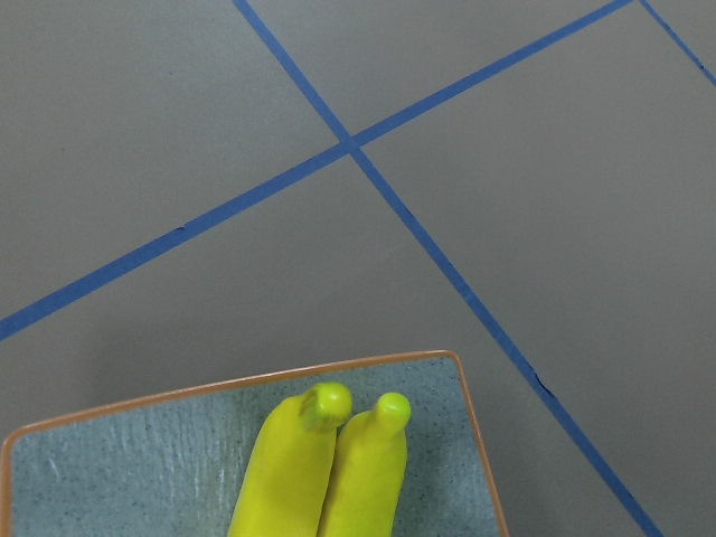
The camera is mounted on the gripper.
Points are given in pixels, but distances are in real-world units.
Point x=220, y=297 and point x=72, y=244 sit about 8.8 cm from each other.
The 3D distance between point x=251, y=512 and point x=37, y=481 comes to 8.5 cm.
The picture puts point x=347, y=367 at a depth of 25.7 cm.
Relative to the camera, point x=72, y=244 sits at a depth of 29.6 cm.
